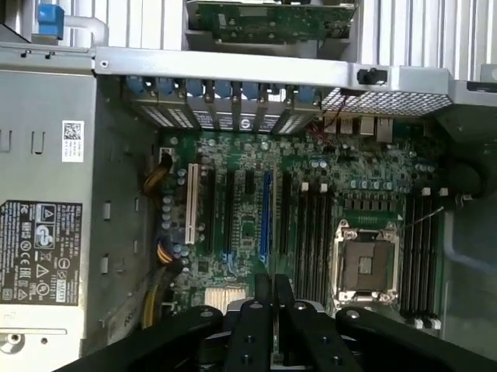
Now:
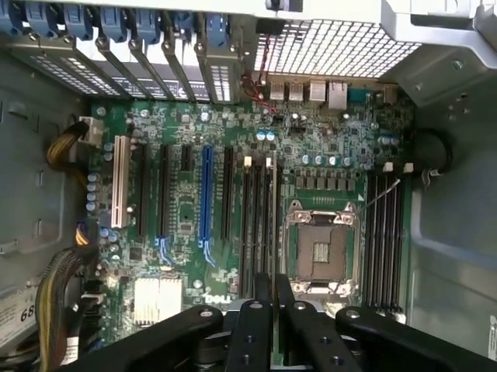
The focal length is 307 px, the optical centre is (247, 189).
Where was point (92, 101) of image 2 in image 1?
[165, 131]
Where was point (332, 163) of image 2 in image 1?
[376, 187]
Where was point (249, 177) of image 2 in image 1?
[304, 200]
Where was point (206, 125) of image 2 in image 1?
[266, 153]
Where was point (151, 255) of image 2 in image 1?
[217, 267]
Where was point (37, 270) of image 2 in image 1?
[134, 283]
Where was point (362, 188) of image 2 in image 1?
[401, 209]
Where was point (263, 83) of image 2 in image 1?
[320, 119]
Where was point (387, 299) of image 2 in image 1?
[423, 307]
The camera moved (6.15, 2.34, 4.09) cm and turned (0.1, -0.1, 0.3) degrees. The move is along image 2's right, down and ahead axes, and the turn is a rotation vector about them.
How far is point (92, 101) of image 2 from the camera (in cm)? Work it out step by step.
In image 1: (165, 131)
Lens distortion: small
Corrected for the turn = (165, 131) rotated by (-0.1, 0.1, -0.3) degrees = (165, 132)
Parallax in x = 165 - 92 = 73 px
Pixels from centre = 165 - 247 = -82 px
Depth = (focal length * move right - pixels from centre * move ahead) / parallax = (307 * 6.15 - (-82) * 4.09) / 73 = (1888.05 - (-335.38)) / 73 = 2223.43 / 73 = 30.5 cm
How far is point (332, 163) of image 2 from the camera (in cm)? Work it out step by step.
In image 1: (376, 187)
Lens distortion: small
Corrected for the turn = (376, 187) rotated by (-0.1, 0.1, -0.3) degrees = (377, 187)
Parallax in x = 377 - 332 = 45 px
Pixels from centre = 377 - 247 = 130 px
Depth = (focal length * move right - pixels from centre * move ahead) / parallax = (307 * 6.15 - 130 * 4.09) / 45 = (1888.05 - 531.7) / 45 = 1356.35 / 45 = 30.1 cm
